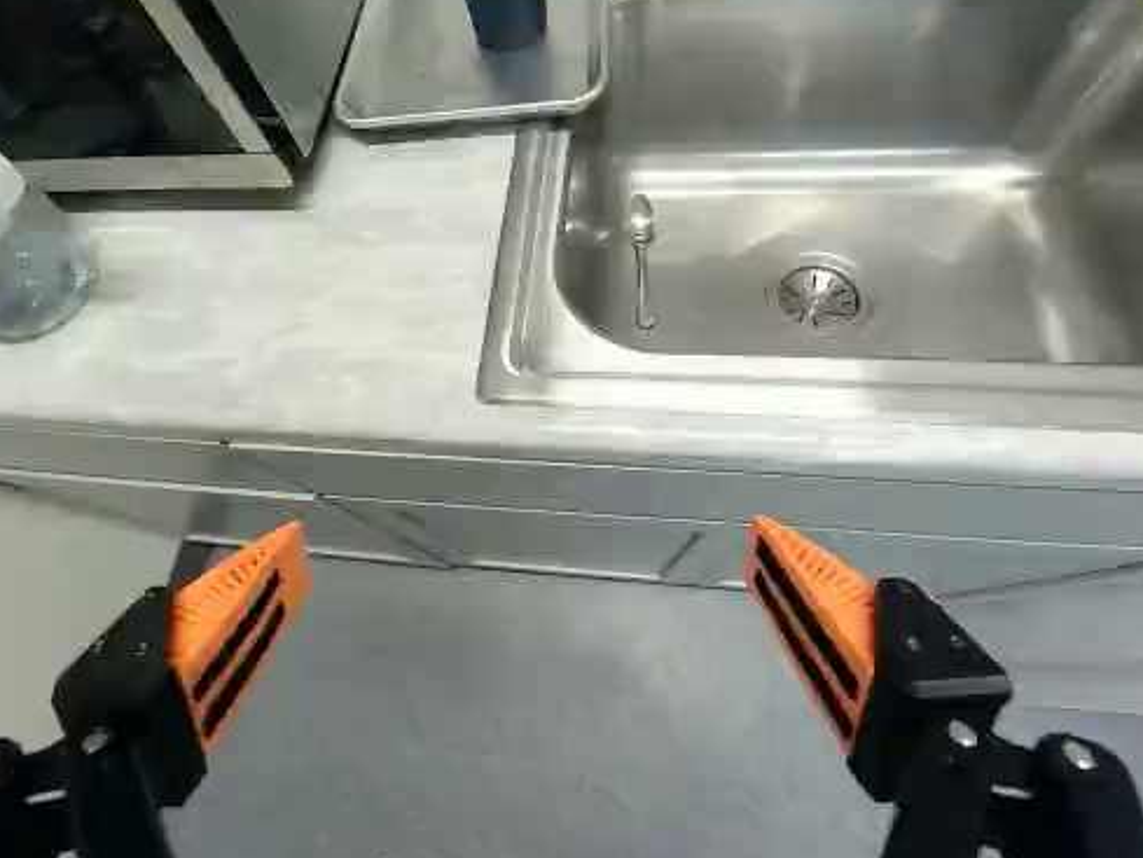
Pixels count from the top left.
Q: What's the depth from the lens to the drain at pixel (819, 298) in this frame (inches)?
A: 24.0 in.
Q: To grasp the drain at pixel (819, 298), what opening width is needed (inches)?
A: 3.5 in.
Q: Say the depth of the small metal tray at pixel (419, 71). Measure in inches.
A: 20.2 in.
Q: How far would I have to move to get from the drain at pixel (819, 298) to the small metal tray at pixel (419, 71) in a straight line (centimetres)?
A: 47.3 cm.
